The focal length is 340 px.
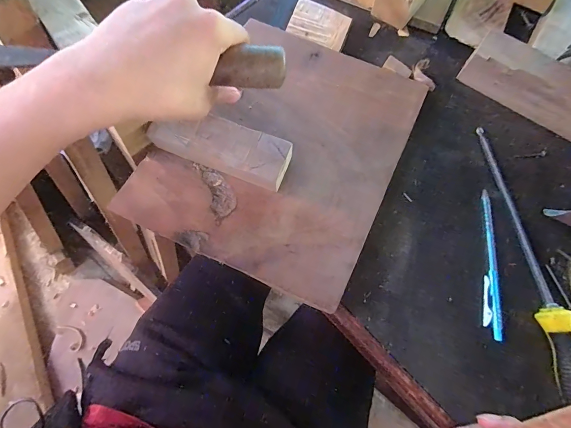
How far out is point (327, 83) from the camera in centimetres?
35.1

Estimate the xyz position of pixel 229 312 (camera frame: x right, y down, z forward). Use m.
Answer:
(-0.086, 0.150, 0.524)

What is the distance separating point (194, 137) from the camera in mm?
304

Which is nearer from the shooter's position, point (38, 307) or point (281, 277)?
point (281, 277)

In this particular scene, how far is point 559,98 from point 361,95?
190 millimetres

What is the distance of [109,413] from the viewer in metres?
0.419

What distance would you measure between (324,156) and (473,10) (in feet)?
0.837

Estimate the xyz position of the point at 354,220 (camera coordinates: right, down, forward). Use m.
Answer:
(0.064, 0.005, 0.319)

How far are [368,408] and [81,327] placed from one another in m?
0.814

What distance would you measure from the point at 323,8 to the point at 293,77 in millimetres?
105

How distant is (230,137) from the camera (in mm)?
306

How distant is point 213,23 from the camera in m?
0.212

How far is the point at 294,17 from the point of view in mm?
381

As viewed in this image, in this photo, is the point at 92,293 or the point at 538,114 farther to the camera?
the point at 92,293

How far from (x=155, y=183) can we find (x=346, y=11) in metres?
0.310

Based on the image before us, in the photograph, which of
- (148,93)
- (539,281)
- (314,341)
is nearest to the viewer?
(148,93)

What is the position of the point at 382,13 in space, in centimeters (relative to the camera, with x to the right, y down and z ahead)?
(11.0, -22.9, 36.9)

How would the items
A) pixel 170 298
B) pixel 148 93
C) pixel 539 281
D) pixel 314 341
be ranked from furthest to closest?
pixel 314 341, pixel 170 298, pixel 539 281, pixel 148 93

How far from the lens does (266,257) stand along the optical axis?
1.015 feet

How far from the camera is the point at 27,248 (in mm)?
1004

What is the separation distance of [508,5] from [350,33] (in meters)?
0.182

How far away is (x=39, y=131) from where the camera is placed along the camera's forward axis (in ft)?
0.629
